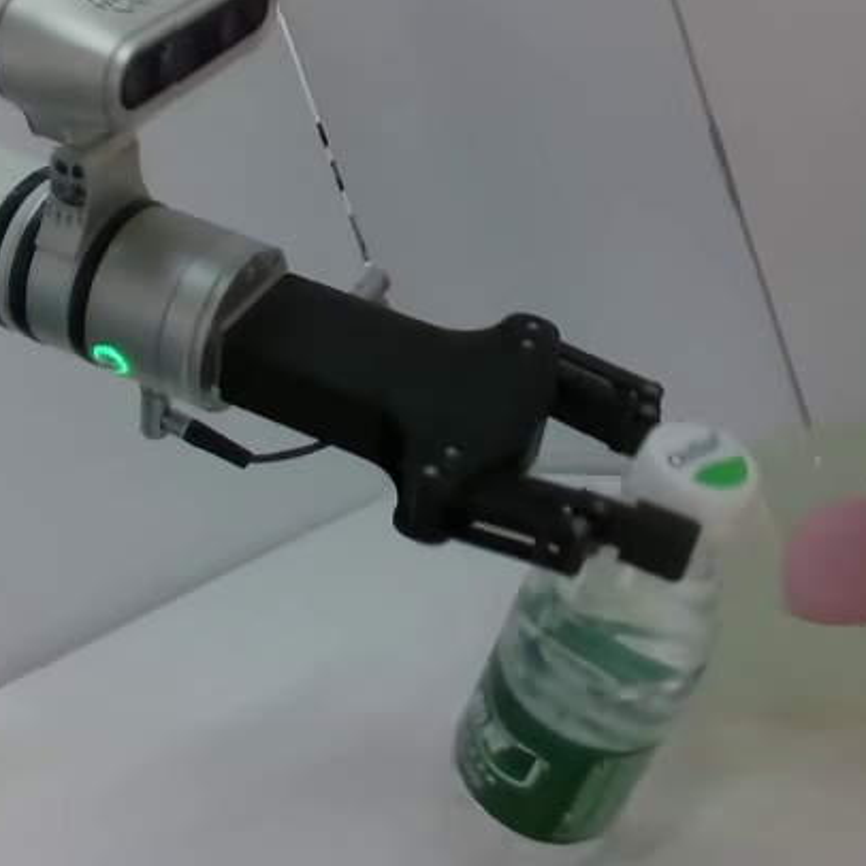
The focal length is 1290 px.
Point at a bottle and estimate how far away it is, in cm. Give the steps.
Pixel: (596, 668)
Endpoints: (526, 584), (694, 685)
Size in the image = sqrt((694 - 526)^2 + (685 - 584)^2) = 196 px
Physical size ≈ 5.8 cm
Distance = focal length * physical size / size in the image = 1290 * 5.8 / 196 = 38.2 cm
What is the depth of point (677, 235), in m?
0.77
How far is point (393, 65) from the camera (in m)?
0.95
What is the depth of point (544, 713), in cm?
40.1
